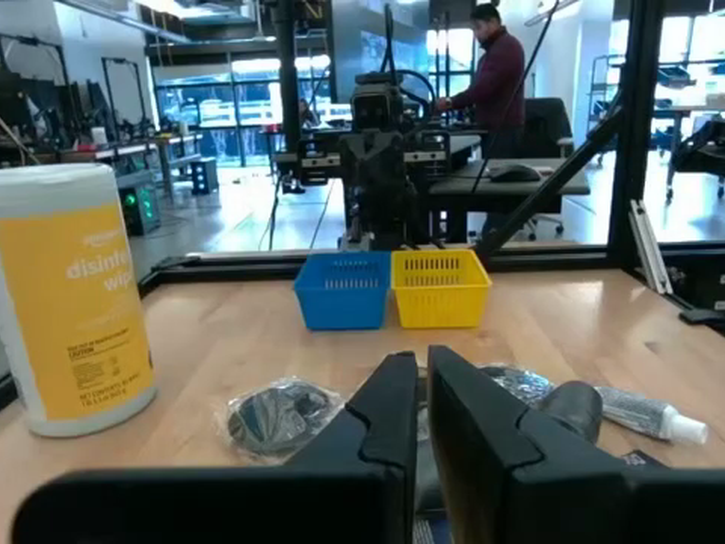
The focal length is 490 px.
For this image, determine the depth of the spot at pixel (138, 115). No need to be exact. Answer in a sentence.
Relative to the camera, the spot at pixel (138, 115) sits at a depth of 4.9 m.

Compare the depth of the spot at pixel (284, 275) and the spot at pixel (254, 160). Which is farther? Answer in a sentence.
Comparing the spot at pixel (284, 275) with the spot at pixel (254, 160), the object at greater depth is the spot at pixel (254, 160).

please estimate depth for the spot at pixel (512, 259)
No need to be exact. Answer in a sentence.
The distance from the camera to the spot at pixel (512, 259) comes out to 0.8 m.

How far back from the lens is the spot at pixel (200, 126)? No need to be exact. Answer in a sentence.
The camera sees the spot at pixel (200, 126) at a depth of 4.9 m.

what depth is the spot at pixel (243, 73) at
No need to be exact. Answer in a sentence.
In camera coordinates, the spot at pixel (243, 73) has a depth of 4.7 m.

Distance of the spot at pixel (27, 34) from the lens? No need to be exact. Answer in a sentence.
From the viewpoint of this photo, the spot at pixel (27, 34) is 4.5 m away.

